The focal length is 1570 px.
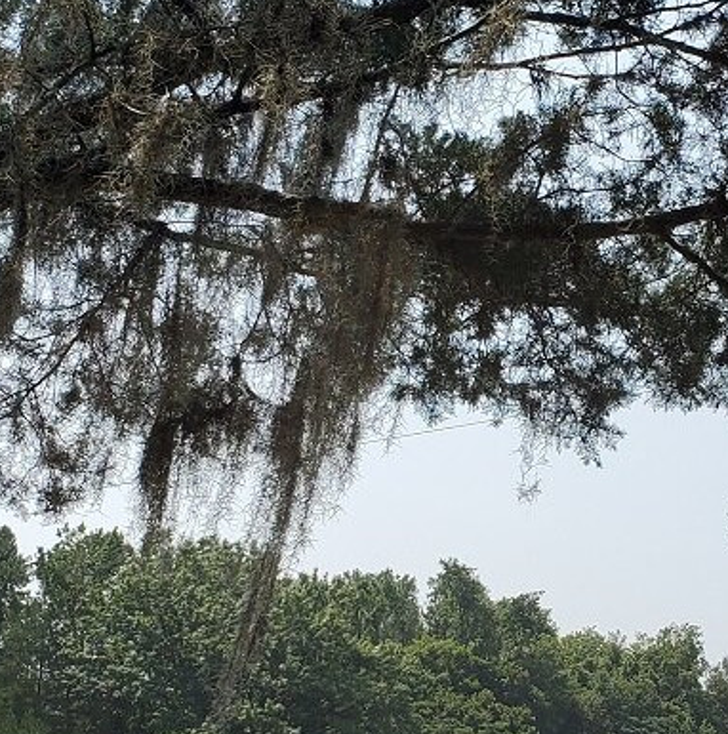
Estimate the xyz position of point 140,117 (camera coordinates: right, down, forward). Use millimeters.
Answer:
(-604, -673, 4233)

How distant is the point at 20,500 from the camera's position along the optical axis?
4947mm

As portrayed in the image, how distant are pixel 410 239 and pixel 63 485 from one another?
1.33 m

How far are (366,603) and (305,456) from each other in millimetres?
73279

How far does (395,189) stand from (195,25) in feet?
2.66

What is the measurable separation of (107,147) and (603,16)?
1935mm

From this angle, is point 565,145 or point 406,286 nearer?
point 406,286

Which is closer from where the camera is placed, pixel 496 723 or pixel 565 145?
pixel 565 145

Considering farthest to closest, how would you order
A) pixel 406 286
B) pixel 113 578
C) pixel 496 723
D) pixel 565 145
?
pixel 496 723 → pixel 113 578 → pixel 565 145 → pixel 406 286

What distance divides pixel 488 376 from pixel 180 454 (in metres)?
1.69

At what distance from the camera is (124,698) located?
5502 centimetres

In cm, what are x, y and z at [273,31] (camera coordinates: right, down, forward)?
(-25, -94, 441)

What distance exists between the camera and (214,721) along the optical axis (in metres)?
4.59

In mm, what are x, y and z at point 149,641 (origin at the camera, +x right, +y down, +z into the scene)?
(-7502, 9597, 54891)

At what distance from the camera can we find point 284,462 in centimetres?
452

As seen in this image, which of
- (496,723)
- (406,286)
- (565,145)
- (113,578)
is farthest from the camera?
(496,723)

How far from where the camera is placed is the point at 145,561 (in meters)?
5.07

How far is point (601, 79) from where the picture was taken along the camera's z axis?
17.8 feet

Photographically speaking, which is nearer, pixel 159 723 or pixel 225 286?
pixel 225 286

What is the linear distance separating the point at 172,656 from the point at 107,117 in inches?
2060

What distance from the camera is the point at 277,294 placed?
4546 mm

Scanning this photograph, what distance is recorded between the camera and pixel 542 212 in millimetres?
5027

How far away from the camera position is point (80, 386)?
4.78 metres
